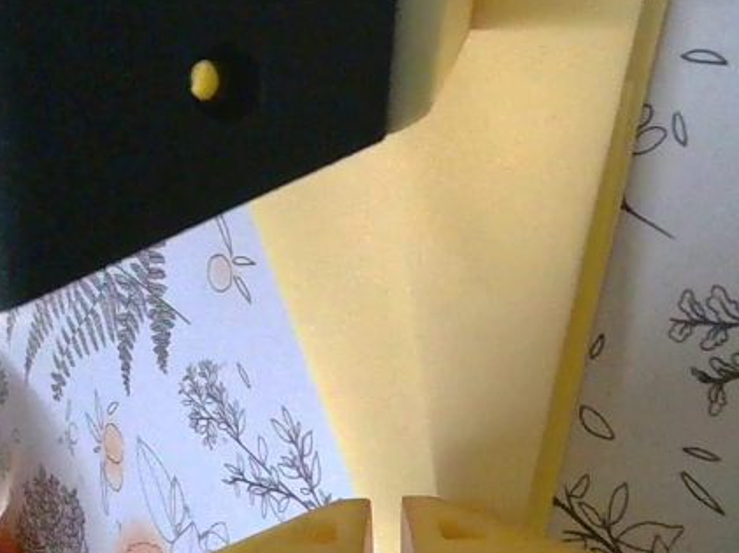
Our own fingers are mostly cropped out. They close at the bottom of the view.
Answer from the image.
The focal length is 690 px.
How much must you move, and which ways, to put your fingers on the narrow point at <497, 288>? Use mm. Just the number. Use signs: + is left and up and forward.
(-15, +30, +13)
